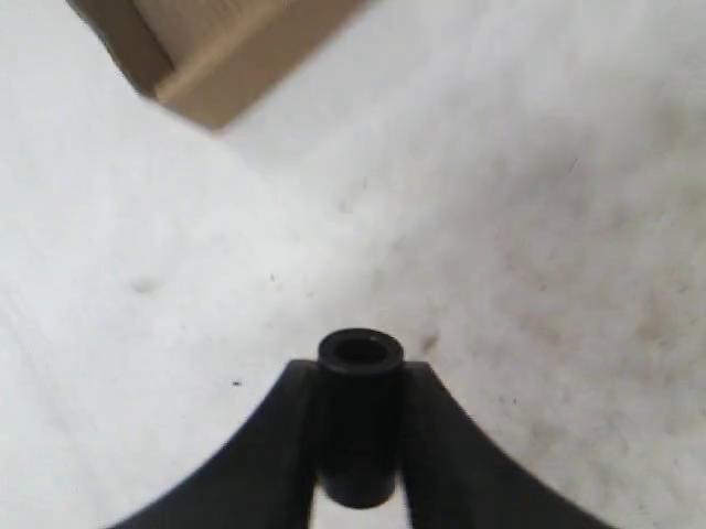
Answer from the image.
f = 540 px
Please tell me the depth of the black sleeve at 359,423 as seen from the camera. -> Approximately 0.103 m.
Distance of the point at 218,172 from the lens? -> Looks like 0.243 m.
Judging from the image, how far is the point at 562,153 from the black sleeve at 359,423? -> About 0.154 m apart.
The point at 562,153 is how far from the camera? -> Roughly 0.214 m.
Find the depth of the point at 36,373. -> 0.252 m.
